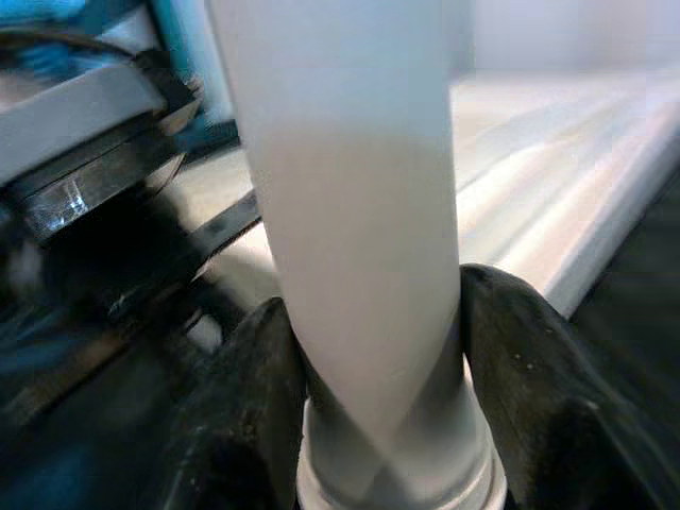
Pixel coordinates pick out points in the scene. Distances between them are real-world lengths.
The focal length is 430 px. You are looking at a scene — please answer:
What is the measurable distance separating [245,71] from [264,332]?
0.04 metres

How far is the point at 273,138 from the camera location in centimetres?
6.8

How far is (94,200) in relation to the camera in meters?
0.09

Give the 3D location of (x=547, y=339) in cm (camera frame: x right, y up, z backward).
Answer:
(3.1, -1.3, -6.4)

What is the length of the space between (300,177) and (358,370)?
3.5 centimetres

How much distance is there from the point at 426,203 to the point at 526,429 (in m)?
0.04

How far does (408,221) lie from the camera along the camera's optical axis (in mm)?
70

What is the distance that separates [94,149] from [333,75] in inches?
2.36

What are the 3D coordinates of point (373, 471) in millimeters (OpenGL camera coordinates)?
(6, -43, -83)

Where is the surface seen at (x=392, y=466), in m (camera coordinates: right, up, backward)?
(0.010, -0.042, -0.083)

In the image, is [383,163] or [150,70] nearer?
[383,163]

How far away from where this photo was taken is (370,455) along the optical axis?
3.26 inches

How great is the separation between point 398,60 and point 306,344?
1.98 inches

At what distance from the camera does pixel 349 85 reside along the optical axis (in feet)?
0.21

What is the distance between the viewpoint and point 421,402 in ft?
0.27

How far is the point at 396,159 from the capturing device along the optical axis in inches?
2.64

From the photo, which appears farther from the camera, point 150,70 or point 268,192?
point 150,70

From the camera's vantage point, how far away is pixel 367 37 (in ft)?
0.20

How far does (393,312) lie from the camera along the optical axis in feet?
0.24
